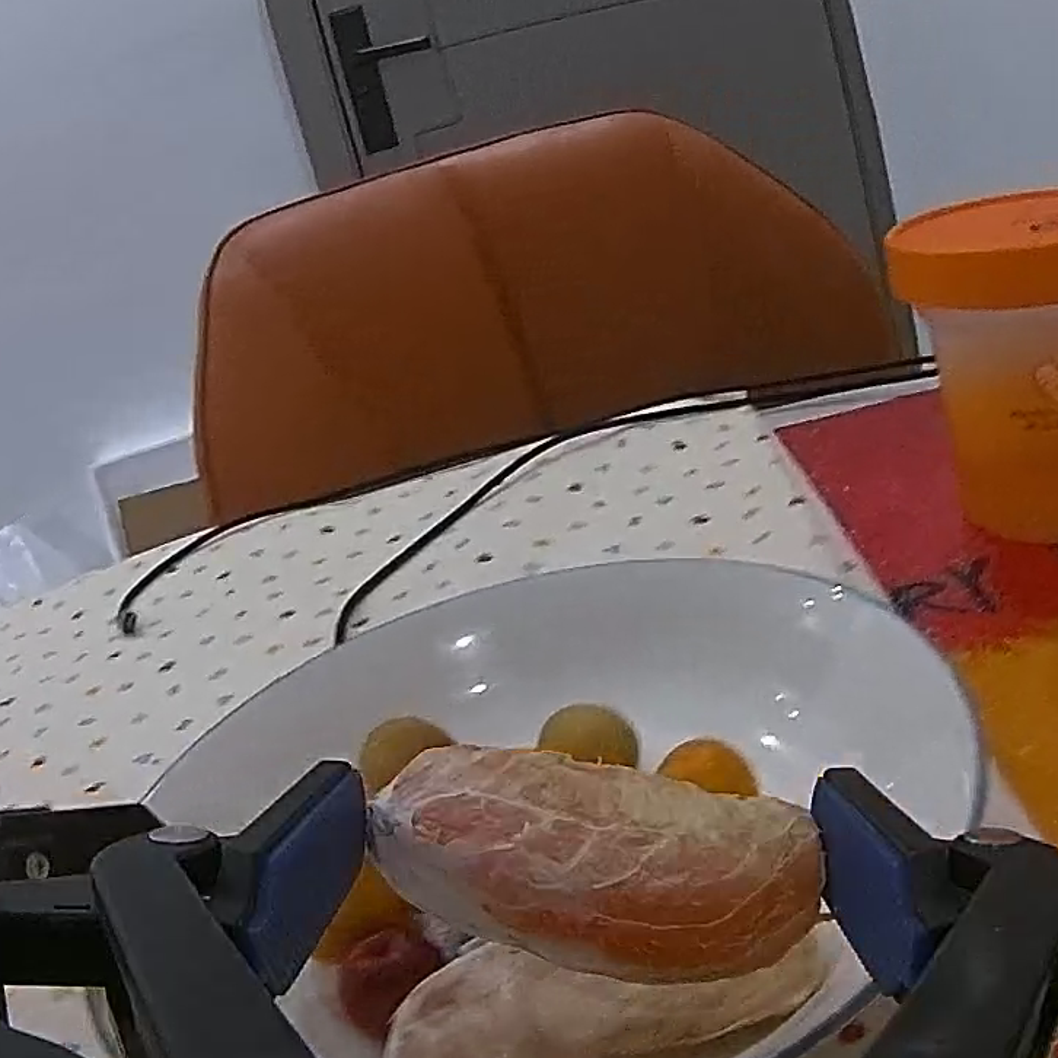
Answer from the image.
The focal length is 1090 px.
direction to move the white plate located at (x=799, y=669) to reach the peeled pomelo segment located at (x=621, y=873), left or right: left
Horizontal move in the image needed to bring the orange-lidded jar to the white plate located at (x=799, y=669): left.
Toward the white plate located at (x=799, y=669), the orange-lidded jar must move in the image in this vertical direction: down.
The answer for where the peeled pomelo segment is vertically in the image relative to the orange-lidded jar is down.
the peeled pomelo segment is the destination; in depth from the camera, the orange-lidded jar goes closer
